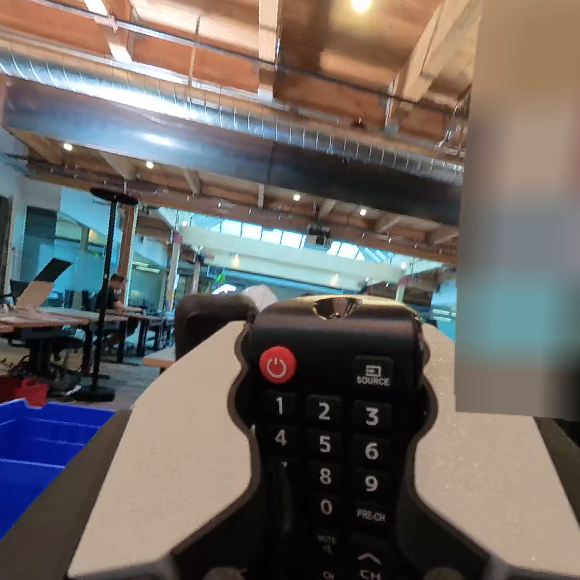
Operator: How far away does point (380,105) sit from the point where this was shot?
Options: 19.85m | 4.33m | 9.27m
Robot: 4.33m
Operator: camera to point (19,93) distance pls
Options: 4.55m | 2.09m
Robot: 4.55m
Operator: Point (211,507) and point (59,363): distance?
Options: 2.28m | 5.38m | 3.51m
Robot: 5.38m
Operator: how far away is point (211,507) from the camera in this shot
Options: 0.03m | 0.01m | 0.07m | 0.02m
Robot: 0.07m
Operator: So how far is point (388,193) from point (253,527)?
Options: 2.52m | 4.81m
Robot: 4.81m
Operator: How much distance separates the camera from point (253,527)?
Options: 0.07m | 0.09m | 0.13m | 0.19m
Robot: 0.07m
